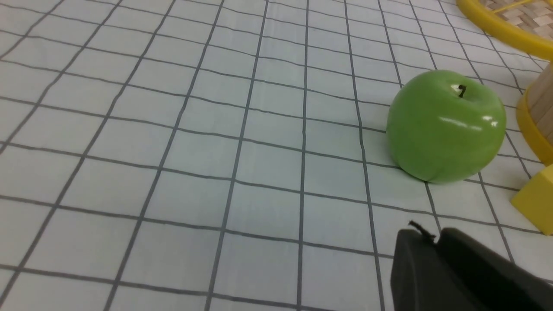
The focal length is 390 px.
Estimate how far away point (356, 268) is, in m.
0.236
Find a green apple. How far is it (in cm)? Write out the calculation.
Position in the image: (446, 117)
Edges: (423, 179), (466, 77)
Size in pixels = sqrt((466 - 423)^2 + (179 - 77)^2) = 111 px
Physical size ≈ 7.8 cm
Depth = focal length * physical size / size in pixels = 390 * 7.8 / 111 = 27.4 cm
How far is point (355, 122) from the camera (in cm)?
33.3
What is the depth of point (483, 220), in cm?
28.3
